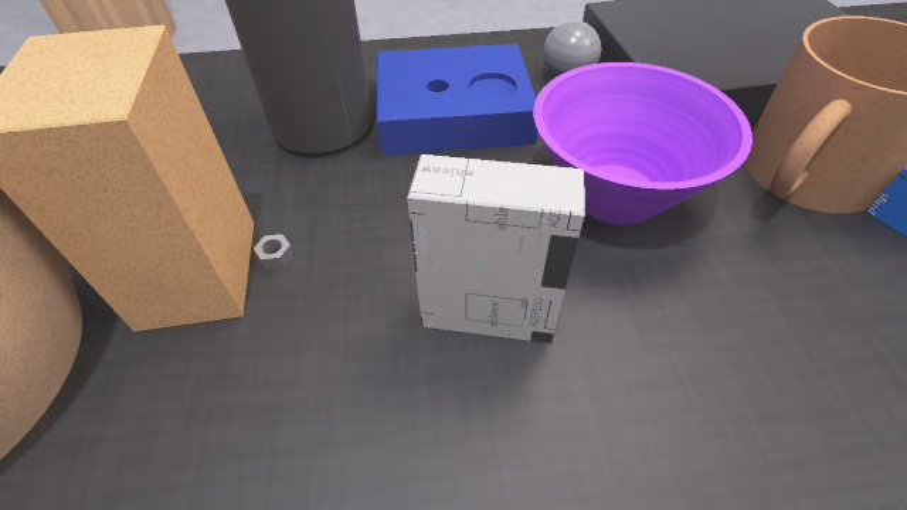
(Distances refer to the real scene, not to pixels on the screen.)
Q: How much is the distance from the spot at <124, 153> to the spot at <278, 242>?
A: Around 10.4 centimeters
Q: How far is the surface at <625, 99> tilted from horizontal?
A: Around 62 degrees
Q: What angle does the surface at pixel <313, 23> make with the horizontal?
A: Around 90 degrees
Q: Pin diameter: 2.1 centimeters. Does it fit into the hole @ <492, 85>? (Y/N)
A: Y
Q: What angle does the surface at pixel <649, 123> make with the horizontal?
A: Around 61 degrees
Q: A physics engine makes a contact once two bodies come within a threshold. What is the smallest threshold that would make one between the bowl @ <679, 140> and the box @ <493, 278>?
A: Around 3.5 centimeters
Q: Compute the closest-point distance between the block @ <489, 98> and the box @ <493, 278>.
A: Around 10.6 centimeters
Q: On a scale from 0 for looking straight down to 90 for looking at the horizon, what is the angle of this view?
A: Around 40 degrees
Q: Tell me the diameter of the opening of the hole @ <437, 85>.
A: Around 1.4 centimeters
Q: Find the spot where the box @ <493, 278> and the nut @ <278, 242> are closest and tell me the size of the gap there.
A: Around 7.6 centimeters
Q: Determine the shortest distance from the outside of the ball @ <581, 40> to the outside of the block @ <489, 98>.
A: Around 1.8 centimeters
